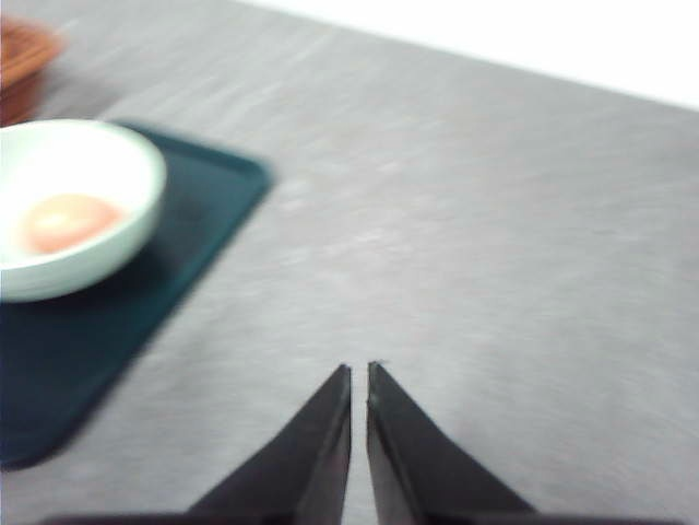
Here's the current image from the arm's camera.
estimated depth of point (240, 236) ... 359mm
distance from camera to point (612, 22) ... 559mm
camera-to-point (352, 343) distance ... 306mm
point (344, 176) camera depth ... 424mm
